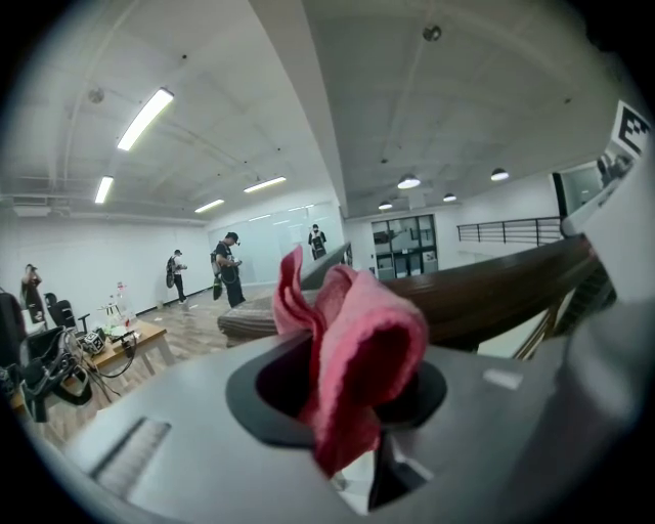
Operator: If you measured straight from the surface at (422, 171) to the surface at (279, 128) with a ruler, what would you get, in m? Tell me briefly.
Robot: Best guess: 5.4 metres.
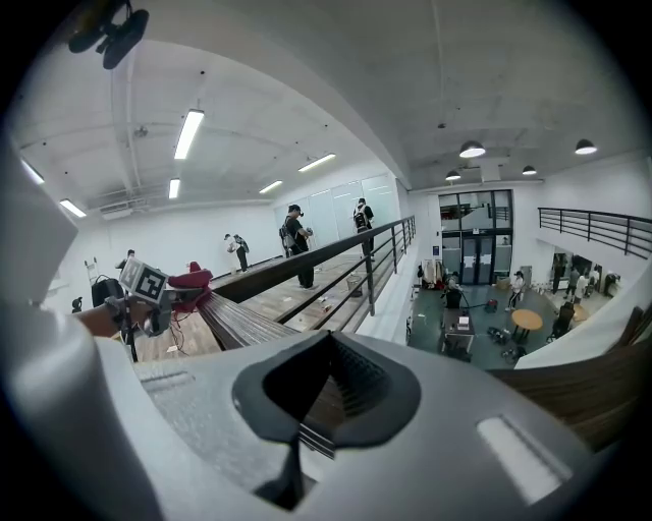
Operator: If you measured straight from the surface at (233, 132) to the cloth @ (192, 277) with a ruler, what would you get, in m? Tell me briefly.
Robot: Best guess: 4.1 metres.
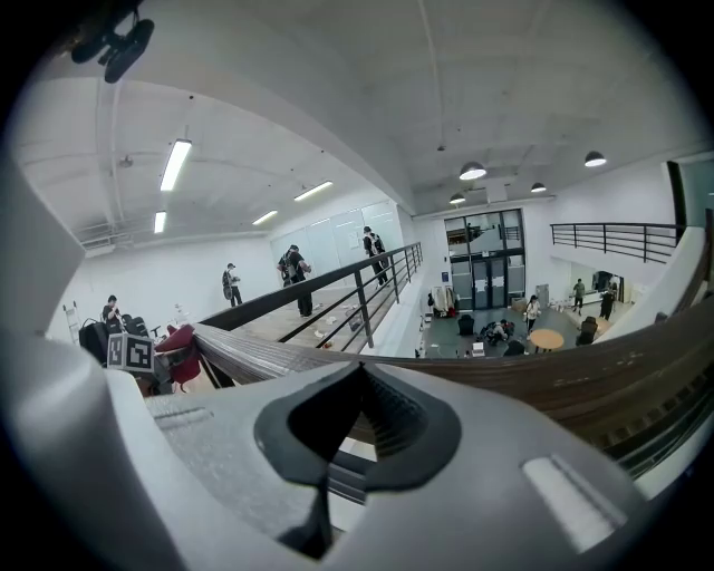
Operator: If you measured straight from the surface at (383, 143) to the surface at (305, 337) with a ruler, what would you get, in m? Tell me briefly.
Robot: Best guess: 3.7 metres.
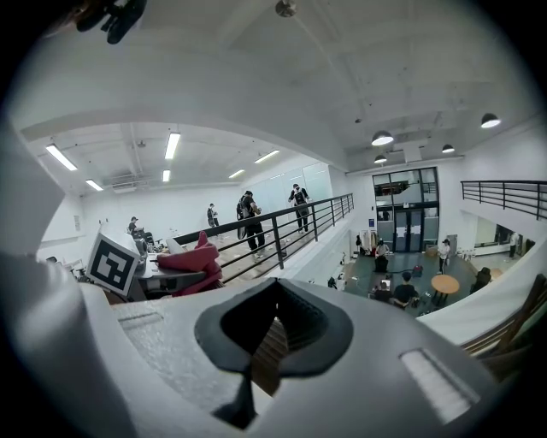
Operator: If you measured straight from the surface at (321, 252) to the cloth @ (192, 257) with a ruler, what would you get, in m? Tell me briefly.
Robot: Best guess: 2.5 metres.
